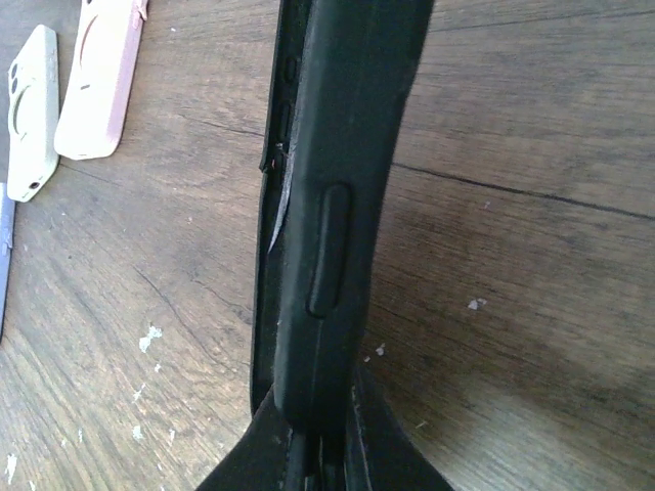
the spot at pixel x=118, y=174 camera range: 250 mm
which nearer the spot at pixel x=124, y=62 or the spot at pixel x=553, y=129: the spot at pixel x=553, y=129
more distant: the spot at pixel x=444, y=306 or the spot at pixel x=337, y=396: the spot at pixel x=444, y=306
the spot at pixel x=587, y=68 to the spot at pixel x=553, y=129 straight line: 17 mm
